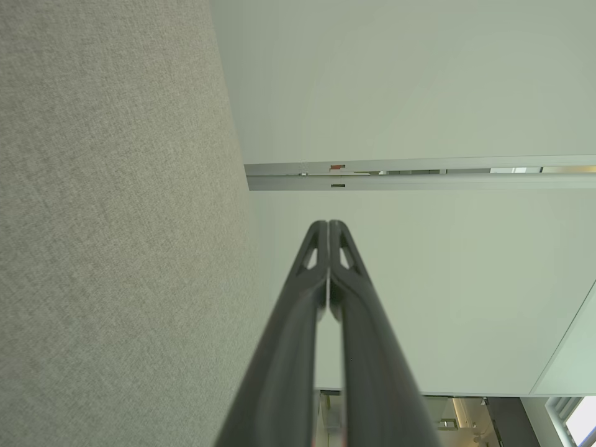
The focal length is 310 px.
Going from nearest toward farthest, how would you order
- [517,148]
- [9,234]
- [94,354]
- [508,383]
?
[9,234] → [94,354] → [517,148] → [508,383]

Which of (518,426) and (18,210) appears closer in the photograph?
(18,210)

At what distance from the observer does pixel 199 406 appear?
0.294 meters

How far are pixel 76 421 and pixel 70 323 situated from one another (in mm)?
58

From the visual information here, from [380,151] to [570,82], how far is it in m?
0.405

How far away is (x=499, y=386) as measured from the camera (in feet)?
3.616

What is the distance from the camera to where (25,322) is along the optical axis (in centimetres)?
14.9

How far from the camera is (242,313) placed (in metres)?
0.401

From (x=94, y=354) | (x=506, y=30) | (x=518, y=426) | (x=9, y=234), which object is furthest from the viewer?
(x=518, y=426)

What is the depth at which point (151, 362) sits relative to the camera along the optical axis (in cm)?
23.2

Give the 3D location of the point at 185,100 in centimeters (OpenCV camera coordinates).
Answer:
(-10.1, -11.3, 27.7)

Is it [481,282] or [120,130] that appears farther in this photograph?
[481,282]

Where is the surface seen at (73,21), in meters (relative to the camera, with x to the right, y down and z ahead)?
(-0.126, -0.114, 0.167)

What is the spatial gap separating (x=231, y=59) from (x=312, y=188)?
1.114 feet

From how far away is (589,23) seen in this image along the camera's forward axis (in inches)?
19.30

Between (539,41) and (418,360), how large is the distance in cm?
101.6

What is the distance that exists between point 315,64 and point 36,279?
59.9 centimetres

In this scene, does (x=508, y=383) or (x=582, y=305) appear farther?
(x=508, y=383)

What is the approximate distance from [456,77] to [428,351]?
0.898m

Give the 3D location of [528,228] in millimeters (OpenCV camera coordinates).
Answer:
(605, 12, 737)

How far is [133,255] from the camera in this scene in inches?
8.44

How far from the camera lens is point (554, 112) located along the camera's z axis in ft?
1.915

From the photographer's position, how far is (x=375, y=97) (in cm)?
62.2
